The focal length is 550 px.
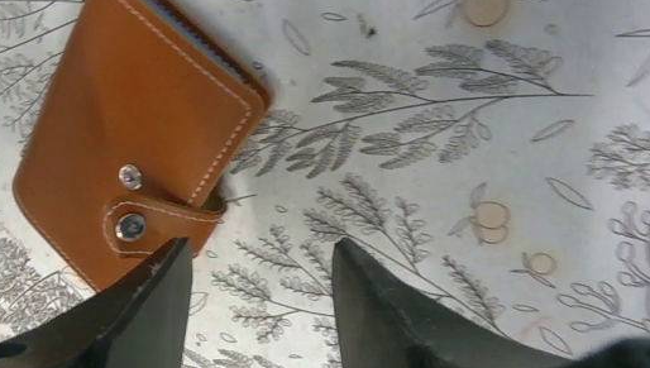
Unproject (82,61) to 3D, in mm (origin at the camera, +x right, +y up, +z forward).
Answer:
(-81, 41, 175)

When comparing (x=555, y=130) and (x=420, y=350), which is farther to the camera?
(x=555, y=130)

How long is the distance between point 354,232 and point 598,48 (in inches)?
3.45

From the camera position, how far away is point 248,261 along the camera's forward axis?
20.5 cm

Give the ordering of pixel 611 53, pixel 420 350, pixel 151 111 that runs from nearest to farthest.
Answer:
pixel 420 350, pixel 611 53, pixel 151 111

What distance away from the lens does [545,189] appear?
163 mm

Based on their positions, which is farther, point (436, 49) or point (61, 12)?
point (61, 12)

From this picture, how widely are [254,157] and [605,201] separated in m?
0.107

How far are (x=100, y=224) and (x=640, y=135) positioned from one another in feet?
0.548

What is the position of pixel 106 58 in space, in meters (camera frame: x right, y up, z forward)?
(-0.071, 0.041, 0.170)

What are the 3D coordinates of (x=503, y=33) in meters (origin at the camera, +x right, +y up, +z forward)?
(0.048, 0.041, 0.154)

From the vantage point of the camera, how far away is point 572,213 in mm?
163

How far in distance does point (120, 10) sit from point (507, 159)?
0.125 metres

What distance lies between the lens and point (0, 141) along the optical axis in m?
0.230

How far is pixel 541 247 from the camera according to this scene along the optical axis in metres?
0.168

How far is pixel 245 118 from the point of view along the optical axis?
0.163 meters

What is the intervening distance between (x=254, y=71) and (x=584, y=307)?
124 millimetres

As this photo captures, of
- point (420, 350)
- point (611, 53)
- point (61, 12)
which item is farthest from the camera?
point (61, 12)

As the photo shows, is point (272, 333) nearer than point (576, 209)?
No

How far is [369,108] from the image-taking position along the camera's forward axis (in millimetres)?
172

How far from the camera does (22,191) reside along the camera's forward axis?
8.09 inches

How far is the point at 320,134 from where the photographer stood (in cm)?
18.0

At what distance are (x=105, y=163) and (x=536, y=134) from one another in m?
0.136
